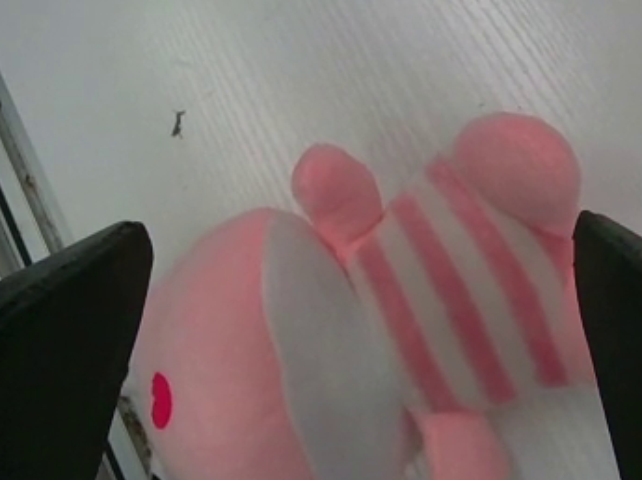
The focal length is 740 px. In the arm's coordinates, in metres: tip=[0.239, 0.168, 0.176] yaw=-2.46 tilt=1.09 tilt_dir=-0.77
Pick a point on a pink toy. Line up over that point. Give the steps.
Pink toy: pixel (317, 348)
Going straight down, the gripper lands at: (430, 255)
Offset right in the image ≈ -0.034 m
Offset up in the image ≈ -0.028 m
Image right, in the arm's axes = (cos(yaw), sin(yaw)) = (cos(-2.46), sin(-2.46)) = (-0.777, -0.630)
Image up, in the arm's axes = (-sin(yaw), cos(yaw)) = (0.630, -0.777)
Move = offset right × image right + offset up × image up = -0.034 × (-0.777, -0.630) + (-0.028) × (0.630, -0.777) = (0.009, 0.043) m
Goal = tip + move = (0.239, 0.168) + (0.009, 0.043) = (0.248, 0.211) m
Length of the move = √(0.009² + 0.043²) = 0.044 m
Lined up to begin with (within 0.02 m)? 0.044 ≥ 0.02, so no
